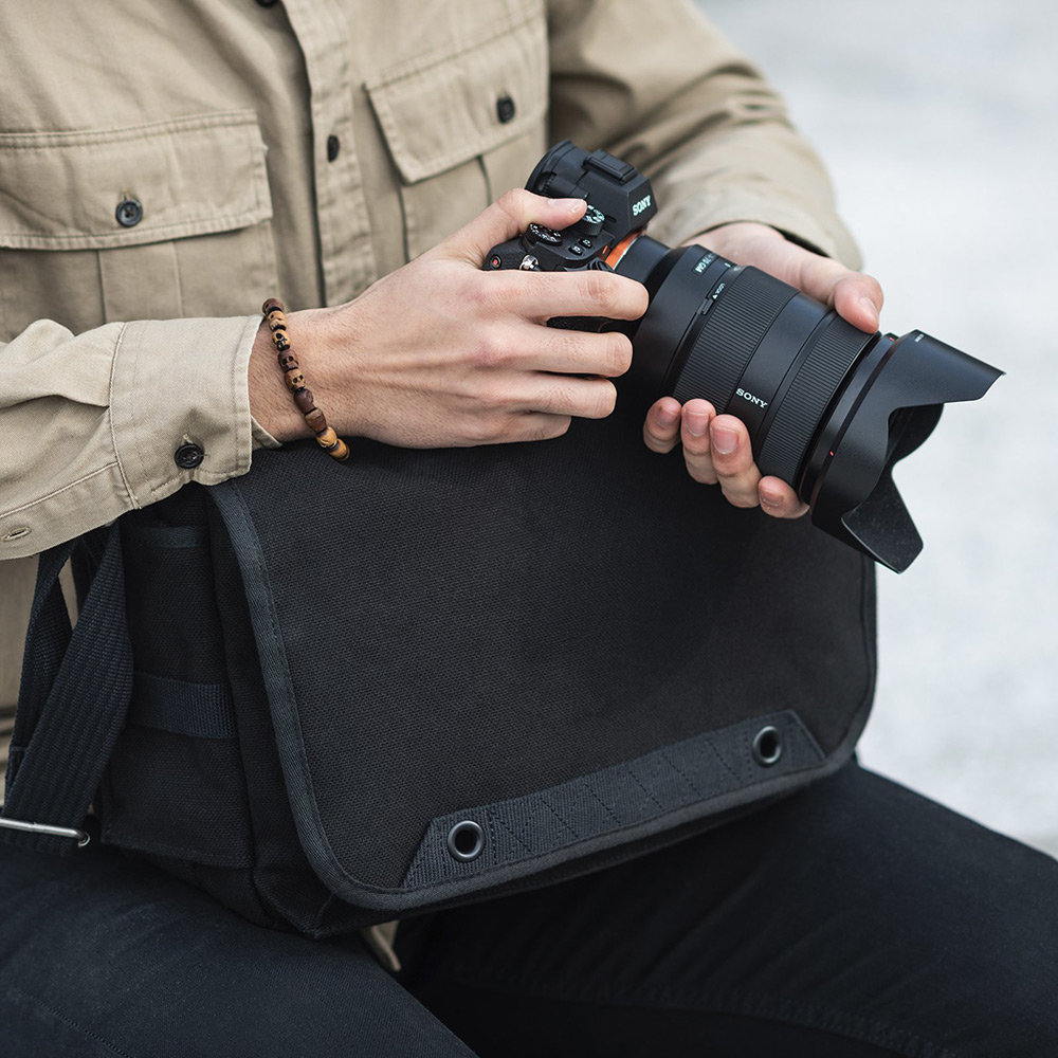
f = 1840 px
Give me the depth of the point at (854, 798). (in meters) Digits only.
0.980
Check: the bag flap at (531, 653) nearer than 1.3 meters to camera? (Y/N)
Y.
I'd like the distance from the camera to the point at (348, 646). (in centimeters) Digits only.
82.3
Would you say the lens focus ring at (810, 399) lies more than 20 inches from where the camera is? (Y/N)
Y.
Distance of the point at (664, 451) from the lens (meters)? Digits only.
0.900
